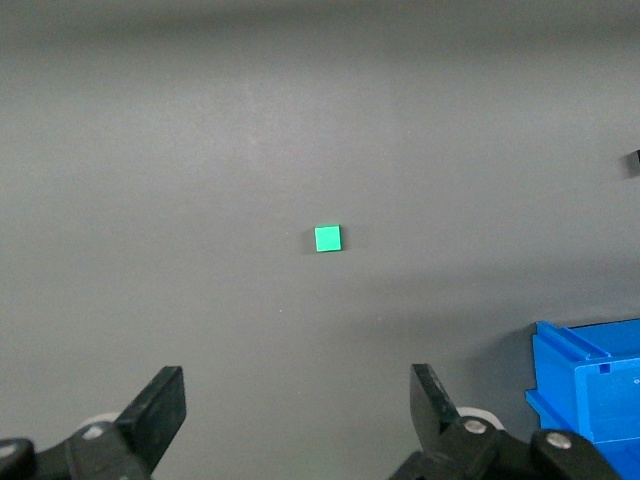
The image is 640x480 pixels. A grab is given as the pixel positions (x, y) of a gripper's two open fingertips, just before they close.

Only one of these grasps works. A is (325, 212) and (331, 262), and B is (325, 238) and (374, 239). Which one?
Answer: A

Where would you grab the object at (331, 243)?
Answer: [[310, 238], [346, 237]]

